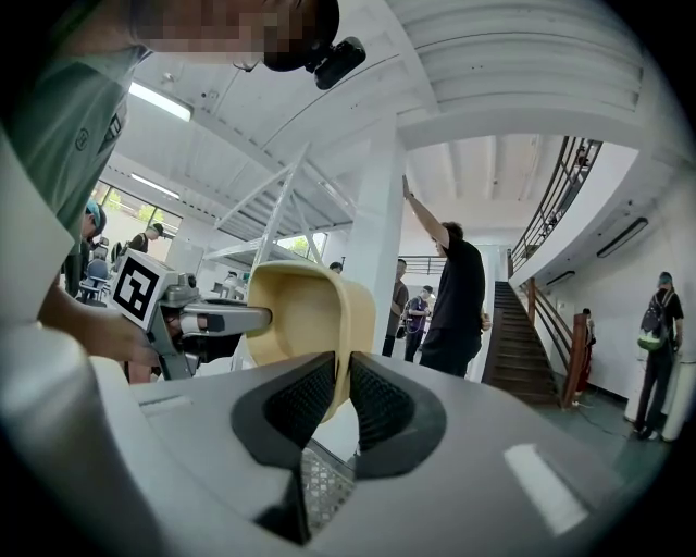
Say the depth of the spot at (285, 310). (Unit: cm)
17.5 cm

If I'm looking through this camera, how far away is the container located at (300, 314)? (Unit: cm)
16.8 cm

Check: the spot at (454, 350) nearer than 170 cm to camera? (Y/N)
Y

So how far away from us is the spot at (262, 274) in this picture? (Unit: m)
0.163 m

